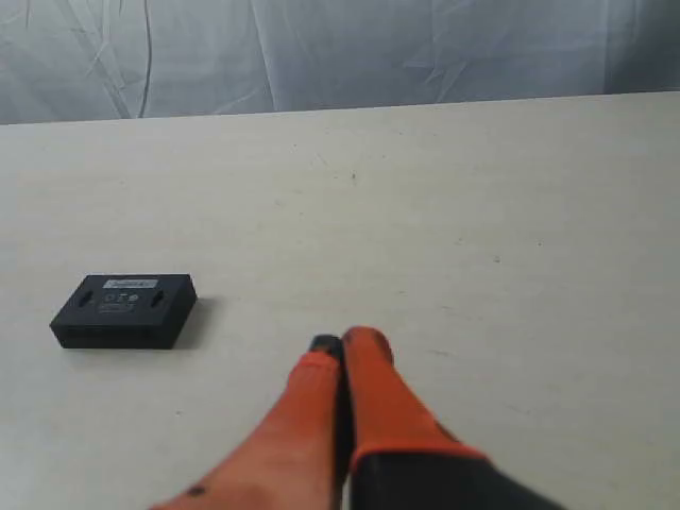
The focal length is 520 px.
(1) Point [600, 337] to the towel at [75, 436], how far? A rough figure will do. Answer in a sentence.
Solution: This photo doesn't show any towel.
